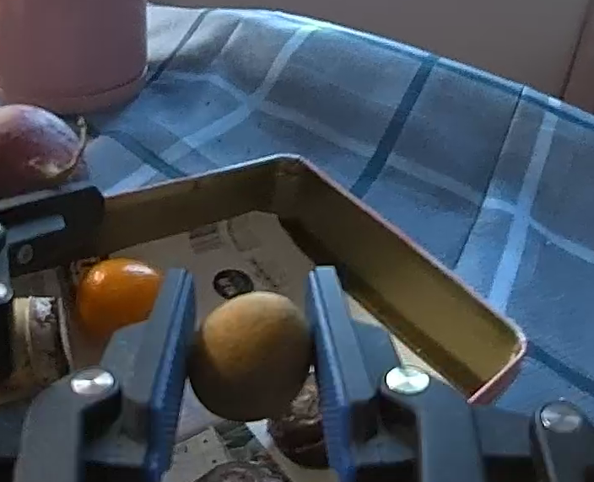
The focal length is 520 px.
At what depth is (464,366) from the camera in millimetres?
207

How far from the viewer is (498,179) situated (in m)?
0.329

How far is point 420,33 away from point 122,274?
153.9 centimetres

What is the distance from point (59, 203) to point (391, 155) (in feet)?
0.824

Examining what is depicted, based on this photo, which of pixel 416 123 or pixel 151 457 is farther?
pixel 416 123

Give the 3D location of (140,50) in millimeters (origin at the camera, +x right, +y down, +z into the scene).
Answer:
(-122, -148, 371)

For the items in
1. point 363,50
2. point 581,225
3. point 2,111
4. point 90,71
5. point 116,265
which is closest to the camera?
point 2,111

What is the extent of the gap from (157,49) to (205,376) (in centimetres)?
39.7

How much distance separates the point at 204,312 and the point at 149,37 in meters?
0.326

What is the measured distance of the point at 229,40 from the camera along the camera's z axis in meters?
0.406

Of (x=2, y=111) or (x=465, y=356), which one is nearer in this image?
(x=2, y=111)

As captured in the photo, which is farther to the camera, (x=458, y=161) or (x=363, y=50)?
(x=363, y=50)

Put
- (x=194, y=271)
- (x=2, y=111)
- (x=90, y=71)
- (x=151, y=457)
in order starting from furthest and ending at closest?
(x=90, y=71), (x=194, y=271), (x=2, y=111), (x=151, y=457)

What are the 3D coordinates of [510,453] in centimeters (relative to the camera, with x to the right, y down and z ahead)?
(3.4, 3.5, 7.2)

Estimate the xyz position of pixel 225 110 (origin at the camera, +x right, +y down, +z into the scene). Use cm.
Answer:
(-5.1, -9.4, 36.2)

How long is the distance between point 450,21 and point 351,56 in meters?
1.368

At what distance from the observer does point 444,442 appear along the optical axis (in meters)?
0.070

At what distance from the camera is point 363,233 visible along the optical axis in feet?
0.766

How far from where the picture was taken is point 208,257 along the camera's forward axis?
9.76 inches

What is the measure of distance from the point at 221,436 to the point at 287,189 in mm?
130

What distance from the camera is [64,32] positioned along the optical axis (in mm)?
312

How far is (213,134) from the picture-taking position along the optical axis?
0.337 m

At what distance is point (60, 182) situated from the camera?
13.5cm
